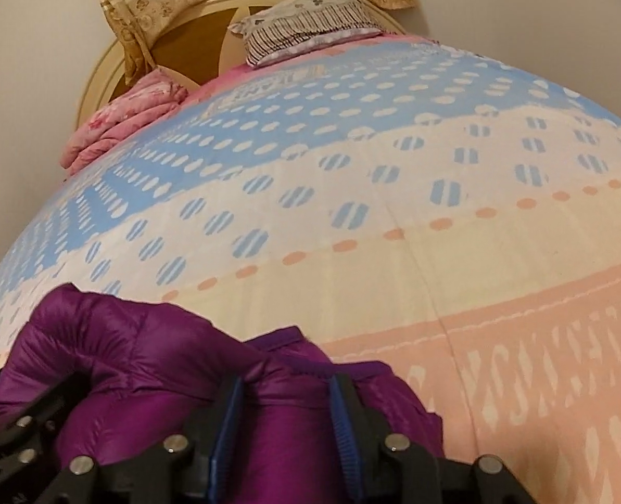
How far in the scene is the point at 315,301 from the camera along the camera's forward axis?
0.525ft

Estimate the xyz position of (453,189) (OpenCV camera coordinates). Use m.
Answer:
(0.095, -0.044, 0.195)

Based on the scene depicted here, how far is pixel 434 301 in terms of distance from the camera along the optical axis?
13.9 centimetres

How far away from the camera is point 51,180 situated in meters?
1.472

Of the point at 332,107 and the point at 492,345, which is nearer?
the point at 492,345

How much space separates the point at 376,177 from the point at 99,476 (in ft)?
0.769

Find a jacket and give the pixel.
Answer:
[167, 344]

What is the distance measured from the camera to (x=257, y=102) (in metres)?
0.542

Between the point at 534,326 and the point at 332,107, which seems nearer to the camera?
the point at 534,326

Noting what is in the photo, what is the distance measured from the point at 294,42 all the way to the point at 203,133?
32.32 inches

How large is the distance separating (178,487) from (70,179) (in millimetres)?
1380

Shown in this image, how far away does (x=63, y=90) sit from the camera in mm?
1180

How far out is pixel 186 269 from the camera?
219 millimetres

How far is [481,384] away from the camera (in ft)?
0.335

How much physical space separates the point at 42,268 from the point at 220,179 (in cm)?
34.9

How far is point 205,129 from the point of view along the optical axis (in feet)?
1.728

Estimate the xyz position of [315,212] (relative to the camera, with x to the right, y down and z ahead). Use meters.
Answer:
(0.004, -0.027, 0.219)

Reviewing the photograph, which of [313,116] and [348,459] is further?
[313,116]
